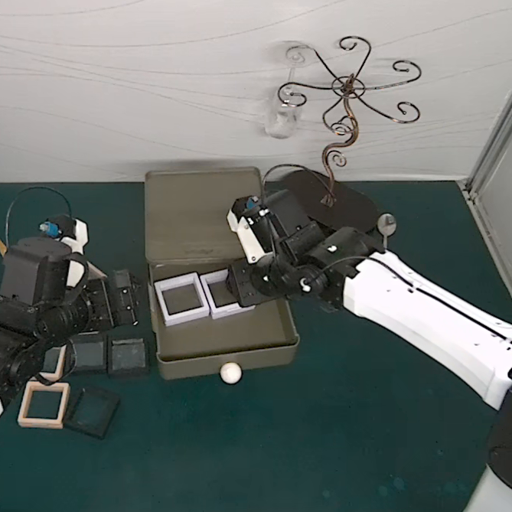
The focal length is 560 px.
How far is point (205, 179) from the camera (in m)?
0.964
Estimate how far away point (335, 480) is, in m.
0.845
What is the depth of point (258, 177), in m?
0.963
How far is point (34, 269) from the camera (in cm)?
55.3
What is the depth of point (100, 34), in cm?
99.2
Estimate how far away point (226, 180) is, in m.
0.956
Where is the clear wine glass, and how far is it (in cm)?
(293, 57), 97.4 cm
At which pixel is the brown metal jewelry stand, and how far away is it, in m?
(324, 200), 1.187 m
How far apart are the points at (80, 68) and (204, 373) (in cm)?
61.6
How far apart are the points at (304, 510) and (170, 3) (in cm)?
83.6
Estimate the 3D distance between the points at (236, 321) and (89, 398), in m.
0.281
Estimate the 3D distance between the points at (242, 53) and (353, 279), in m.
0.572
